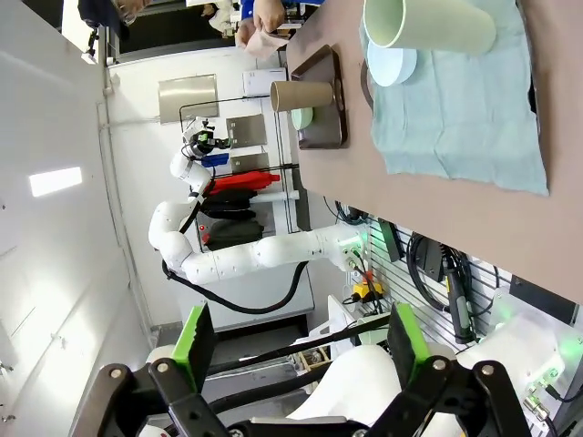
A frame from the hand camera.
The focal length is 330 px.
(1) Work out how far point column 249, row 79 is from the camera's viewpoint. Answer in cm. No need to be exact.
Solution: 406 centimeters
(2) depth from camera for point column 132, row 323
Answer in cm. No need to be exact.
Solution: 395 centimeters
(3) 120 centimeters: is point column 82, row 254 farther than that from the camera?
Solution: Yep
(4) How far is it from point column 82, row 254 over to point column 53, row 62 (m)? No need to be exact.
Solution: 1.92 meters
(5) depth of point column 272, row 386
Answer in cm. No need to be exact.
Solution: 45 centimeters
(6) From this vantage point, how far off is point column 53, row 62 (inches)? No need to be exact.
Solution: 88 inches
